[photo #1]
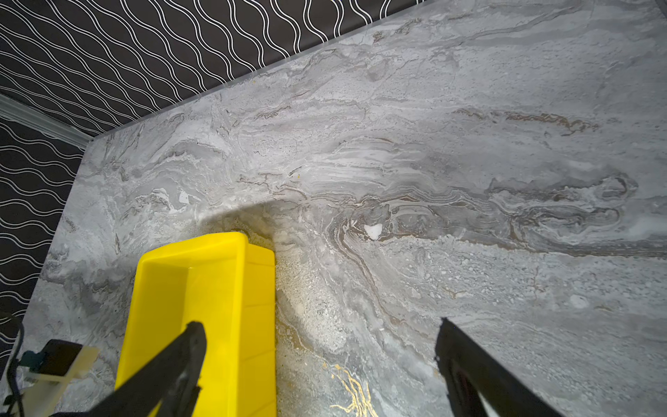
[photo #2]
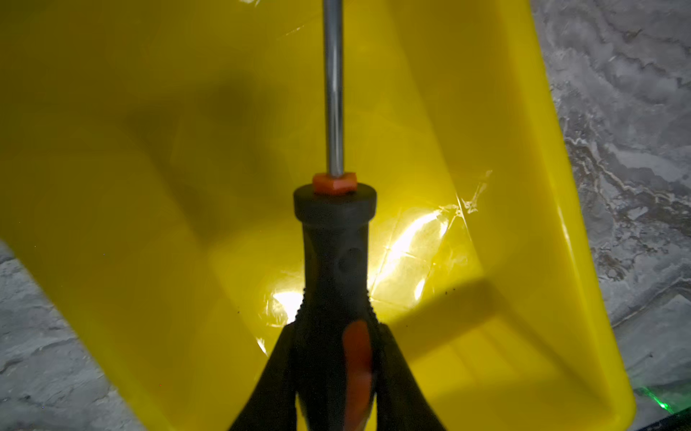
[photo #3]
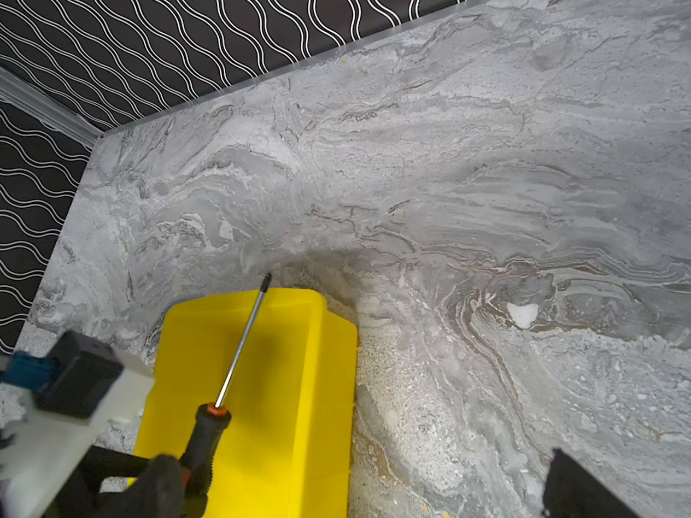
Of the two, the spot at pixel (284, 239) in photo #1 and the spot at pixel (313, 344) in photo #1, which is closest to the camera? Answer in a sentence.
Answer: It's the spot at pixel (313, 344) in photo #1.
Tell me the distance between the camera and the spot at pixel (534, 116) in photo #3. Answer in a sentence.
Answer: I'd estimate 0.308 m.
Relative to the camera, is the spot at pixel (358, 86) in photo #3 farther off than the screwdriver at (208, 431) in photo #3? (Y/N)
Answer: Y
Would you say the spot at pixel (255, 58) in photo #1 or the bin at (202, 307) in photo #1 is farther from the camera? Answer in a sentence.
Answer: The spot at pixel (255, 58) in photo #1 is the farther one.
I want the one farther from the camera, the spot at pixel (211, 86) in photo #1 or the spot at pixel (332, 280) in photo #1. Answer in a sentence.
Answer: I think the spot at pixel (211, 86) in photo #1.
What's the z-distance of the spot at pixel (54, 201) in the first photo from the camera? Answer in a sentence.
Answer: That's 0.651 m.
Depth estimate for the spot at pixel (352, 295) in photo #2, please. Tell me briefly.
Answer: Maybe 0.073 m.
